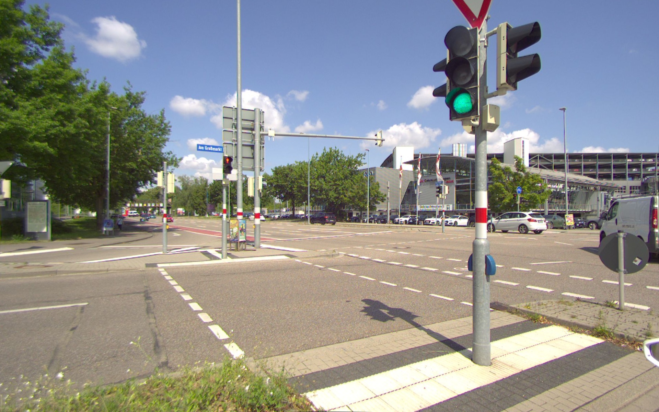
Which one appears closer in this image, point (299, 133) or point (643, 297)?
point (643, 297)

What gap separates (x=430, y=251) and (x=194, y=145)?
8.62 m

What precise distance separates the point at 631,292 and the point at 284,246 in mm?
11234

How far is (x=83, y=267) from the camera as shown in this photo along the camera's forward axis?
832 centimetres

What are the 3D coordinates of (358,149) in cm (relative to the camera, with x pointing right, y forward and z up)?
(461, 5981, 995)

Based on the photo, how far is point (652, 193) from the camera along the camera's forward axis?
9885 mm

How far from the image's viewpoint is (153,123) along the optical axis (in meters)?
32.2

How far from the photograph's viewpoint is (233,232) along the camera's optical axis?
13876 mm

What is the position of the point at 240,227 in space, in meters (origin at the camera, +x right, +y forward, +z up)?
(-3.81, 14.07, -0.74)

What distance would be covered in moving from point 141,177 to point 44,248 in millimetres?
29349

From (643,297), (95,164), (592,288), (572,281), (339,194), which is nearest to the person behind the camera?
(643,297)

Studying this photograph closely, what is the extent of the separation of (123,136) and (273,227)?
15463 millimetres

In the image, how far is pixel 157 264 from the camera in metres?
9.26

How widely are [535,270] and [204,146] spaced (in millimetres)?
10078

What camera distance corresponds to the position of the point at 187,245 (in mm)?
15728

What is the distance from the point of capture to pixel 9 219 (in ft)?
80.9

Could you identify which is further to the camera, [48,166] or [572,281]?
[48,166]

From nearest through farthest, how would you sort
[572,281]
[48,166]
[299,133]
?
1. [572,281]
2. [299,133]
3. [48,166]

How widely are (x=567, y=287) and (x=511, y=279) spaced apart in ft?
3.31

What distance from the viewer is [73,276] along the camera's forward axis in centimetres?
770

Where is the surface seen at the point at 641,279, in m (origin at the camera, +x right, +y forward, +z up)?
(6.72, 7.34, -1.48)

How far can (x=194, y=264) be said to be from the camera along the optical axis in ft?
30.0

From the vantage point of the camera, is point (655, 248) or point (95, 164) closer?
point (655, 248)
